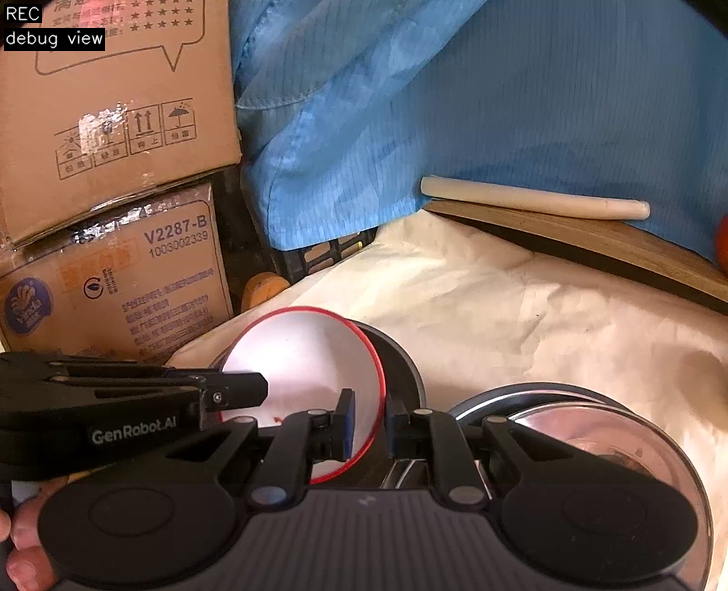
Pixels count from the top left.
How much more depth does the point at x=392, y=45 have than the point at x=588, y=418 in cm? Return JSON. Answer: {"estimate_cm": 3.9}
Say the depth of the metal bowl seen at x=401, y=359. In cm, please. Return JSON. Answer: {"estimate_cm": 16.4}
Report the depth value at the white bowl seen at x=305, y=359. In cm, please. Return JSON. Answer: {"estimate_cm": 17.1}
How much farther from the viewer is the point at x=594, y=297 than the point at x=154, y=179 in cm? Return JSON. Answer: {"estimate_cm": 10.2}
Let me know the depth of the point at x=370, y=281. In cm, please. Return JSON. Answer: {"estimate_cm": 30.8}
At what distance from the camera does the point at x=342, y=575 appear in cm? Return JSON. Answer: {"estimate_cm": 3.7}
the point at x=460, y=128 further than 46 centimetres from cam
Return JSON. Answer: {"estimate": false}
